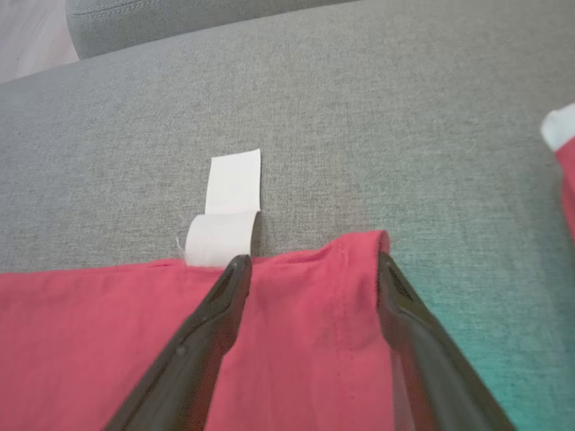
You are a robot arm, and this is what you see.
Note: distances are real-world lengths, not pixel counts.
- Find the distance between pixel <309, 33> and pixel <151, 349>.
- 19.2 cm
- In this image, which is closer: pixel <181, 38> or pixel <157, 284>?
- Pixel <157, 284>
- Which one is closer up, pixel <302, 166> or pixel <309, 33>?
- Pixel <302, 166>
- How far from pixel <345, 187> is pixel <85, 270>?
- 11.7 cm
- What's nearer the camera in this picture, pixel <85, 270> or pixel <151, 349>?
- Pixel <151, 349>
